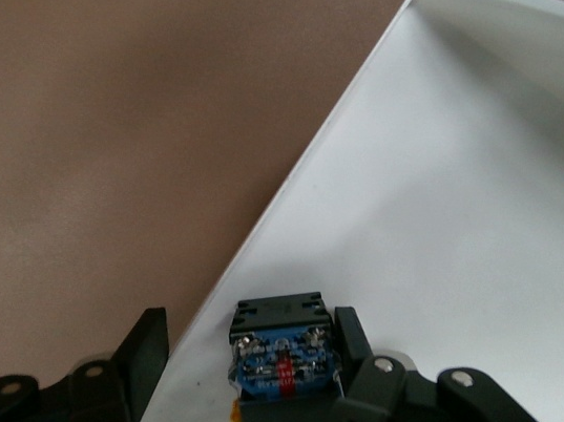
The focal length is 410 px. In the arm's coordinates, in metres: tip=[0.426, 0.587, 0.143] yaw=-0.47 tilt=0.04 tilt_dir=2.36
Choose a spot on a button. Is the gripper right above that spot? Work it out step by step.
Button: at (280, 359)
Spot straight below the gripper: (250, 323)
Offset right in the image ≈ 0.012 m
Offset up in the image ≈ -0.004 m
Image right, in the arm's axes = (cos(yaw), sin(yaw)) = (cos(-0.47), sin(-0.47)) = (0.892, -0.453)
Image up, in the arm's axes = (-sin(yaw), cos(yaw)) = (0.453, 0.892)
Move = offset right × image right + offset up × image up = 0.012 × (0.892, -0.453) + (-0.004) × (0.453, 0.892) = (0.009, -0.009) m
Goal = tip + move = (0.426, 0.587) + (0.009, -0.009) = (0.435, 0.578) m
Length of the move = √(0.009² + (-0.009)²) = 0.013 m
Lined up (within 0.02 m)? 0.013 < 0.02, so yes
